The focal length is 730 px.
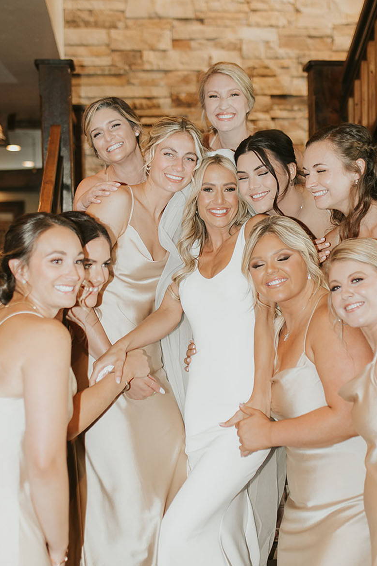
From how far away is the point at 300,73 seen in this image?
242 inches

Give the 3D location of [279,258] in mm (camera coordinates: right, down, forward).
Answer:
(307, -81, 2438)

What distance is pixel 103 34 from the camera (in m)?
6.03

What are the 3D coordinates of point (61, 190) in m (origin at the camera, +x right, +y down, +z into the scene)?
(-0.84, -0.61, 4.85)

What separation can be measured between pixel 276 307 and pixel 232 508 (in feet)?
2.40

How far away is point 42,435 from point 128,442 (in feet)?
3.25

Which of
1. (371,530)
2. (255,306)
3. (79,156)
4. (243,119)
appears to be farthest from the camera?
(79,156)

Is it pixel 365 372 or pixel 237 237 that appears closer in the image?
pixel 365 372

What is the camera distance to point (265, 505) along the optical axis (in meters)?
2.81

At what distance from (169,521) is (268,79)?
14.8 feet

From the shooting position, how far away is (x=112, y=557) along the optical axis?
2.70 m

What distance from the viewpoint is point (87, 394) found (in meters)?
2.47

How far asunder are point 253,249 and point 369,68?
2460 mm

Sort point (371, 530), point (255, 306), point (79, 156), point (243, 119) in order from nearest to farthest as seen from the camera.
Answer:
point (371, 530)
point (255, 306)
point (243, 119)
point (79, 156)

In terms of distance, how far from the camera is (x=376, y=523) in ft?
6.25

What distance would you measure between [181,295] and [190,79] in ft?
12.4

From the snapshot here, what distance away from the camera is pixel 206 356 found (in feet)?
8.67

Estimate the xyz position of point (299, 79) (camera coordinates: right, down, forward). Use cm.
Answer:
(95, -174, 616)

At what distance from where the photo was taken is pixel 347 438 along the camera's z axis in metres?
2.17

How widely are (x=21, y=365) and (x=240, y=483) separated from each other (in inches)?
40.3

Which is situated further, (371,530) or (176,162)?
(176,162)

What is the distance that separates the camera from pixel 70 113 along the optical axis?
4.74 m
